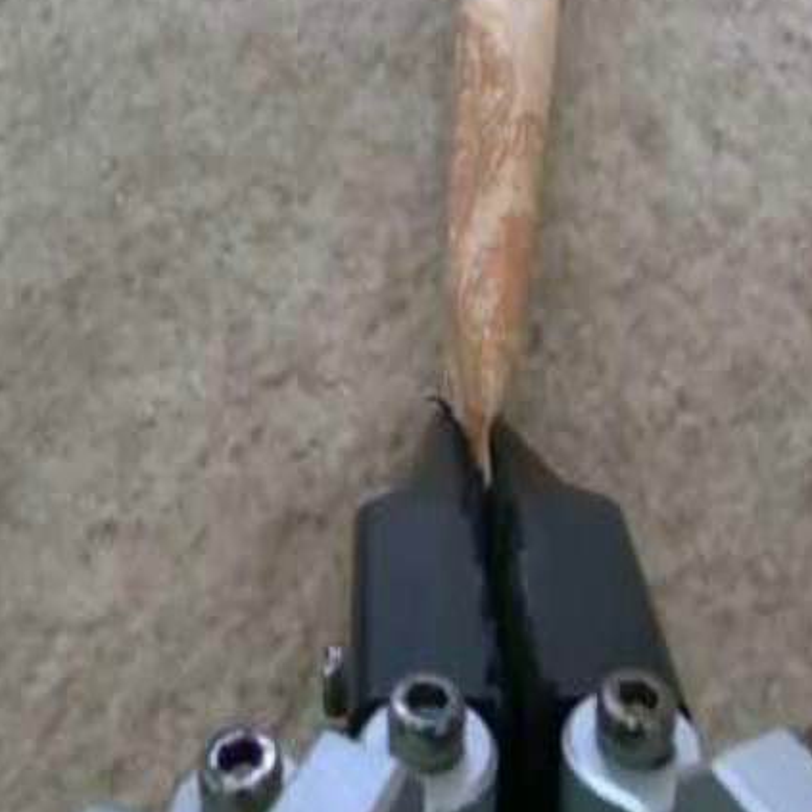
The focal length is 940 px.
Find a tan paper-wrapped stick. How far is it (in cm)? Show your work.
Position in the image: (501, 48)
Endpoints: (453, 125), (543, 131)
Size in pixels = sqrt((543 - 453)^2 + (131 - 125)^2) = 90 px
Actual size ≈ 1.4 cm
Distance from the camera = focal length * actual size / size in pixels = 940 * 1.4 / 90 = 14.6 cm
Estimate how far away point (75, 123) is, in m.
0.164
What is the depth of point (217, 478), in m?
0.129
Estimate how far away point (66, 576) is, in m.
0.125
